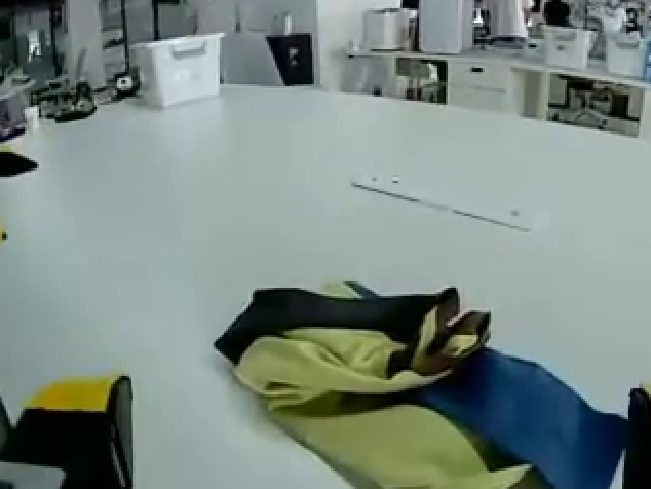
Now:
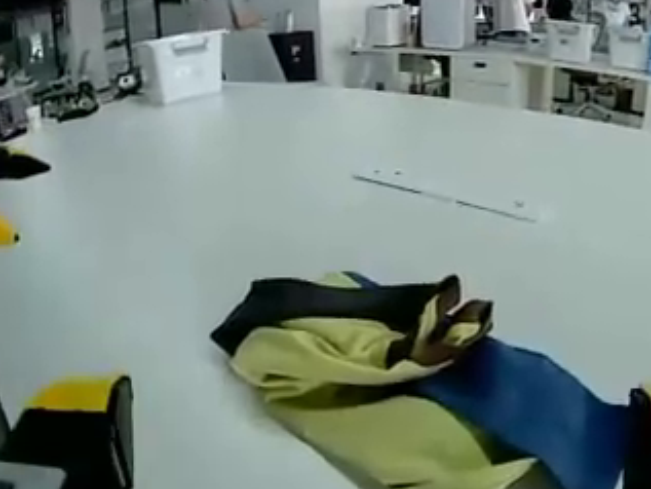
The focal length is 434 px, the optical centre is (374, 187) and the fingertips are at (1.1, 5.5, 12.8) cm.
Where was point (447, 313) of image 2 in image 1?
[446, 324]
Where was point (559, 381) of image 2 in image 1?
[554, 390]
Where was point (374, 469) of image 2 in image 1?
[376, 474]
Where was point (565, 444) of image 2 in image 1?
[559, 451]
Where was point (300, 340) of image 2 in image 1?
[303, 349]
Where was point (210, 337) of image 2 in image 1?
[214, 346]
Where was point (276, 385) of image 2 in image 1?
[279, 393]
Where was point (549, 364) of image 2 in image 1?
[543, 374]
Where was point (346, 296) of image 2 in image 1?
[347, 307]
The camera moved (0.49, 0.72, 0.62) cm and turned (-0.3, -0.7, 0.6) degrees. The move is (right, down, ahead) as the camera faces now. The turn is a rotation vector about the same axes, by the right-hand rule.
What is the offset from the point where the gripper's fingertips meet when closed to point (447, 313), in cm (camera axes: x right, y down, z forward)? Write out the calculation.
Match in image 1: (446, 324)
Lens distortion: small
Without the rotation = (446, 324) rotated by (0.3, 0.7, -0.6) degrees = (453, 321)
Parallax in y = 321 − 313 = 8 px, too small to triangulate
Depth ≈ 29.2 cm
Right of the camera ≈ 5.1 cm
Down from the camera ≈ 8.9 cm
From the fingertips = (right, down, depth) − fingertips = (5.1, 8.9, 29.2) − (1.1, 5.5, 12.8) = (4.0, 3.4, 16.4) cm
Is that point where the fingertips would close? no
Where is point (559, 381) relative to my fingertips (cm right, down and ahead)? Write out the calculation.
Match in image 1: (554, 390)
Lens distortion: too large to triangulate
Depth ≈ 26.4 cm
Right of the camera ≈ 13.0 cm
Down from the camera ≈ 13.7 cm
From the fingertips = (right, down, depth) − fingertips = (13.0, 13.7, 26.4) − (1.1, 5.5, 12.8) = (11.9, 8.2, 13.6) cm
Is that point where the fingertips would close? no
